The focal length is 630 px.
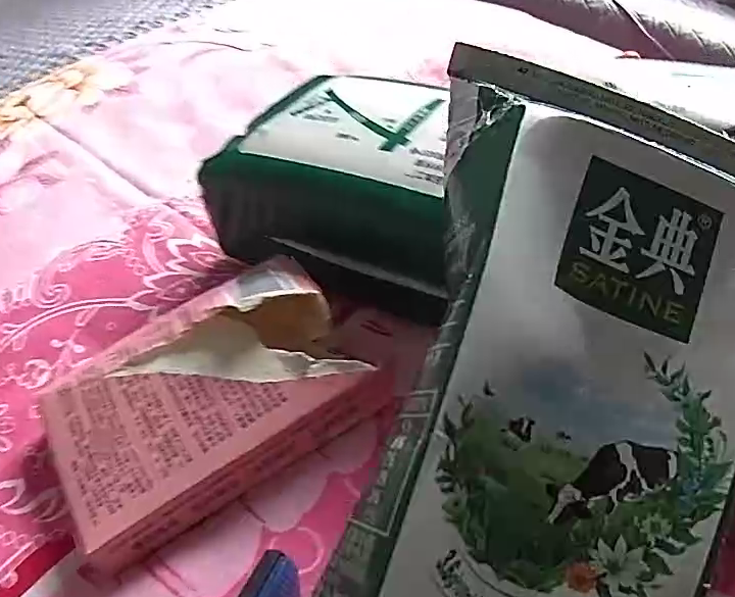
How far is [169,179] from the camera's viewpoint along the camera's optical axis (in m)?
0.301

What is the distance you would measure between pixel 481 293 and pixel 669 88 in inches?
7.60

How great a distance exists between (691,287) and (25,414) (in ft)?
0.689

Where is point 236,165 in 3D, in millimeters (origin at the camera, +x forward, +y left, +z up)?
(216, 47, 47)

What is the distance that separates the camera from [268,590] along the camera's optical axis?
92 mm

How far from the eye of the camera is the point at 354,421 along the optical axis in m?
0.179

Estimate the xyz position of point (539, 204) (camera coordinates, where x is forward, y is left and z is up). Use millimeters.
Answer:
(95, -26, 15)

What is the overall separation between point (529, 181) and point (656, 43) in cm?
99.7

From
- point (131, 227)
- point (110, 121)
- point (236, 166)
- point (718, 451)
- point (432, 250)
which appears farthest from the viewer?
point (110, 121)

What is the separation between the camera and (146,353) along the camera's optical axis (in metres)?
0.181

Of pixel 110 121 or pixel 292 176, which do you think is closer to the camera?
pixel 292 176

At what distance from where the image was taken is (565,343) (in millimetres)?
88

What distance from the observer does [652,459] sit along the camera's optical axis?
82 millimetres

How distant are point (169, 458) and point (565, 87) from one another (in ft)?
0.433

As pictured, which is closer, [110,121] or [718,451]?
[718,451]

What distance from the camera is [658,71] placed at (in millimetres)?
239

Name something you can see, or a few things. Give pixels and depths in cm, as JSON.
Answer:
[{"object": "green-and-white milk carton", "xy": [538, 509], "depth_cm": 8.1}]

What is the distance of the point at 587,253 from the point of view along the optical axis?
93mm
